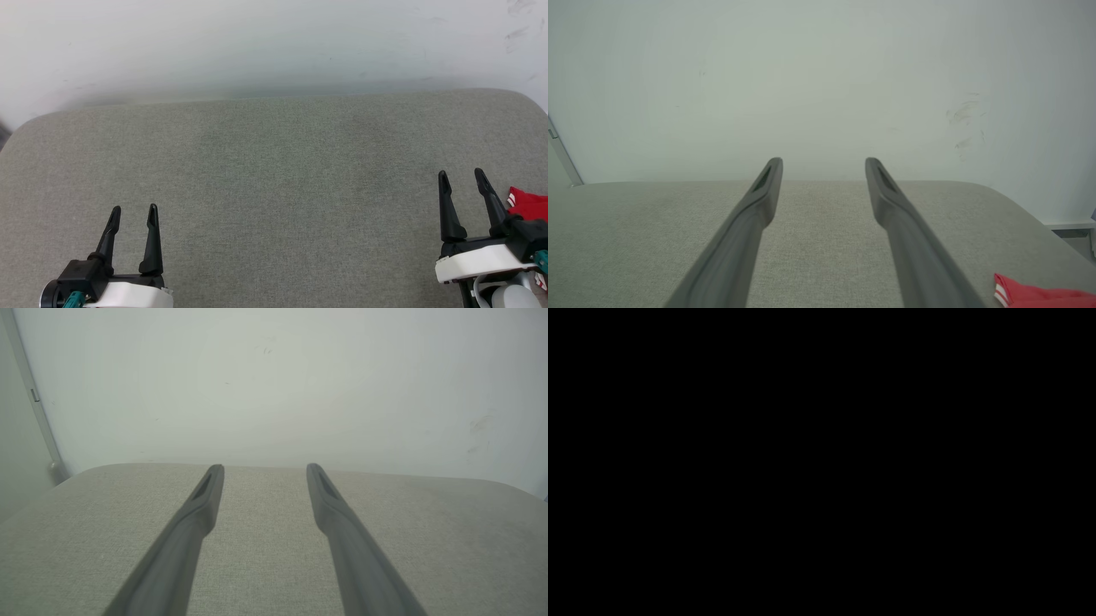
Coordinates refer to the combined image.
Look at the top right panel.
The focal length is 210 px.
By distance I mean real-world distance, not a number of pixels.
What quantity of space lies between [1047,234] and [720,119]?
2.535 feet

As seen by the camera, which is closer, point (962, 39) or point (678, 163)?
point (962, 39)

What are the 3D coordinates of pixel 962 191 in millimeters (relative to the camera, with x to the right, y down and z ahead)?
(290, 82, 420)

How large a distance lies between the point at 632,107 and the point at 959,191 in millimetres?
942

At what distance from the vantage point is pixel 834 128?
0.62m

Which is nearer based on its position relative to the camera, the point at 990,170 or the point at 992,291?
the point at 992,291

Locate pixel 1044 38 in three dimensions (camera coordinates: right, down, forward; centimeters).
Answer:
(56.5, -28.3, 49.0)

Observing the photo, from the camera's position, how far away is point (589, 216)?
381 millimetres

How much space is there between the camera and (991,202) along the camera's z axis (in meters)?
0.38

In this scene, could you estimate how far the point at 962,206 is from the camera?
1.203 ft

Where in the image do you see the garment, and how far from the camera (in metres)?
(1036,295), 0.202 metres

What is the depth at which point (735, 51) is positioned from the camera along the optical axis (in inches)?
22.40

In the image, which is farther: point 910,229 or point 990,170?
point 990,170

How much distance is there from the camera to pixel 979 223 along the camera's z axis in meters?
0.32

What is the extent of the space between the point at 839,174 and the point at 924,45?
0.42 m

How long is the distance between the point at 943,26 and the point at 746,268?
25.59 inches

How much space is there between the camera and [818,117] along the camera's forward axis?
612 millimetres

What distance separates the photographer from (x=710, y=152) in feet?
2.24
